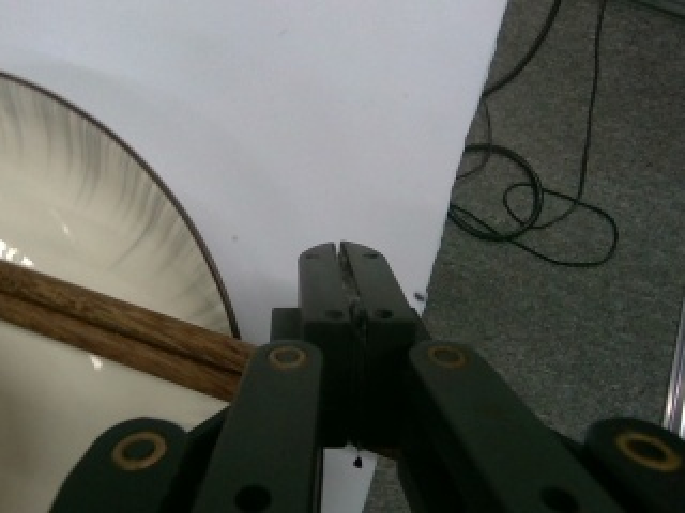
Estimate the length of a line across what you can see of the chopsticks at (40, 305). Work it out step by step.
Real span ≈ 1.5 cm
Endpoints: (32, 331), (50, 278)
Span in pixels = √((50 − 32)² + (331 − 278)²) = 56 px
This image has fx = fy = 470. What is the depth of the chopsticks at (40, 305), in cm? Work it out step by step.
Depth = focal length × real span ÷ span in pixels = 470 × 1.5 ÷ 56 = 12.6 cm
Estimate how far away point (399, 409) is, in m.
0.080
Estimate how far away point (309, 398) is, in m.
0.063
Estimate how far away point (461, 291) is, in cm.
80.4
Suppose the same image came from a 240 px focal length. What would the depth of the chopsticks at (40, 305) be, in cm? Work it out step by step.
Depth = focal length × real span ÷ span in pixels = 240 × 1.5 ÷ 56 = 6.4 cm
